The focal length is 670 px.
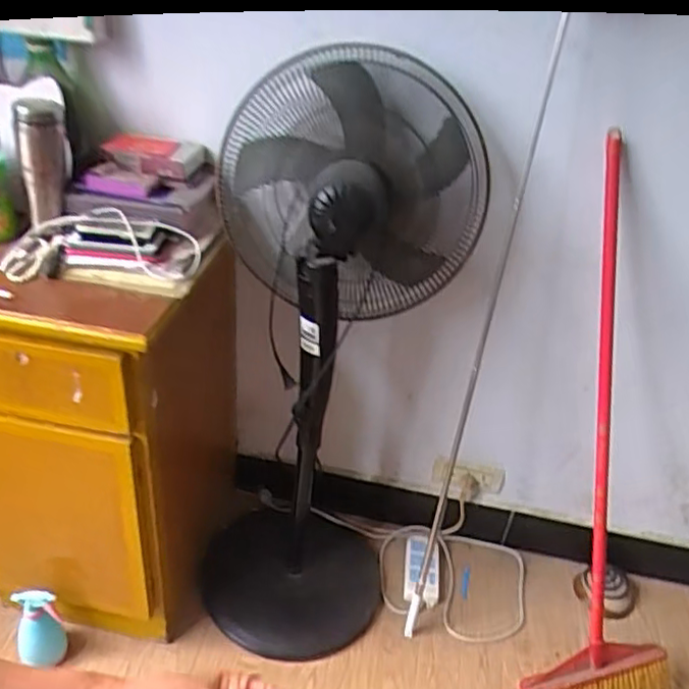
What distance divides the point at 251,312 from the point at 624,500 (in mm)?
951

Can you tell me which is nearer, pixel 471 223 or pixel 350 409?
pixel 471 223

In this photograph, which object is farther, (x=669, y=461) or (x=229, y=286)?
(x=669, y=461)

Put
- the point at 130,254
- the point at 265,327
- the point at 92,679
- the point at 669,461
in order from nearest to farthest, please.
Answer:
the point at 92,679 < the point at 130,254 < the point at 265,327 < the point at 669,461

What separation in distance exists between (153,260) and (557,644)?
3.758 feet

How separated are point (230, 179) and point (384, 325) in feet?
1.247

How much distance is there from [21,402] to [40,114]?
0.443m

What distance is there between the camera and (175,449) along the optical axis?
163.7 cm

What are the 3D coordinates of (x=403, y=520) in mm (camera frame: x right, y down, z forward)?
(145, 436, 1654)

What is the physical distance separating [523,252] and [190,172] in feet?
2.135

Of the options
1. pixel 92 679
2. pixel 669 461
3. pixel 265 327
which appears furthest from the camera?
pixel 669 461

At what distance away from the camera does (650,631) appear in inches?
58.36

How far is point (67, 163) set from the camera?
45.18 inches

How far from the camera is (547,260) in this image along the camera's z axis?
128.3cm

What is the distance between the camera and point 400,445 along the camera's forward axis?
4.923ft

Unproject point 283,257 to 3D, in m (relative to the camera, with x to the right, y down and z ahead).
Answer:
(-0.105, -0.151, 1.157)

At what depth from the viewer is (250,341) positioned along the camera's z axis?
140.3 centimetres

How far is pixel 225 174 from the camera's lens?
1.188 meters

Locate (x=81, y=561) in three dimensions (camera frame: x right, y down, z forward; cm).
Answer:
(-49.8, 41.0, 126.2)

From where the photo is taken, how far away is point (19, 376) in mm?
982

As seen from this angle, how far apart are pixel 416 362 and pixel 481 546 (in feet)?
1.995

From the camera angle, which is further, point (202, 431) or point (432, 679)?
point (202, 431)

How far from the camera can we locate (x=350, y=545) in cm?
156.0
